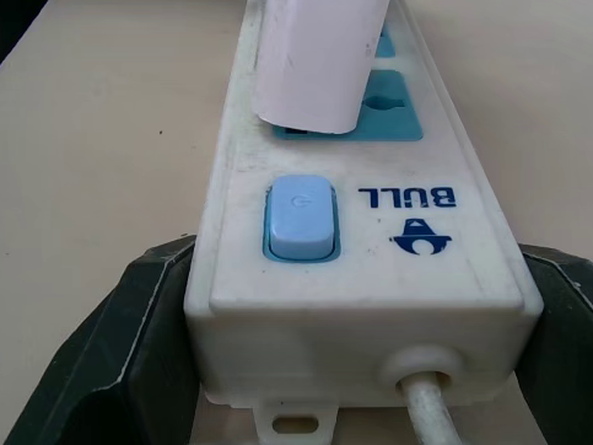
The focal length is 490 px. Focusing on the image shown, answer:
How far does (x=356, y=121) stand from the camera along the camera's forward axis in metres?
0.10

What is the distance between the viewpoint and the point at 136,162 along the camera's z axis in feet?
0.47

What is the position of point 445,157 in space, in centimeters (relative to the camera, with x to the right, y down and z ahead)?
(3.0, -1.3, 9.8)

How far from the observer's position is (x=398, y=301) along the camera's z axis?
74 mm

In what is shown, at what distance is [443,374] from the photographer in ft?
0.28

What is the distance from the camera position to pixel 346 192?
9.0 cm

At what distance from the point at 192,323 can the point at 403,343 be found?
3.3 centimetres

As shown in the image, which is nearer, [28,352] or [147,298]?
[147,298]

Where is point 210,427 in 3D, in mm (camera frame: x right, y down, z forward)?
(-17, 40, 96)

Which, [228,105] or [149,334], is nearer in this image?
[149,334]

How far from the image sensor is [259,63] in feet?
0.31

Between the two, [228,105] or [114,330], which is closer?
[114,330]

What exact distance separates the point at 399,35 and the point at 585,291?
0.10 m

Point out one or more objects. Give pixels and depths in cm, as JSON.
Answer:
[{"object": "blue printed logo", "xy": [416, 237], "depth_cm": 8.2}, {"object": "blue socket", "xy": [397, 124], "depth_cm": 10.5}, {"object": "power strip", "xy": [359, 245], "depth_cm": 8.1}]

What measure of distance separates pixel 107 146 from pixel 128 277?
81mm

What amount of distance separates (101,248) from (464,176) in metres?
0.09

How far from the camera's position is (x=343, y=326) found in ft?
0.24

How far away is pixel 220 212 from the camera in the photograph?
86 mm
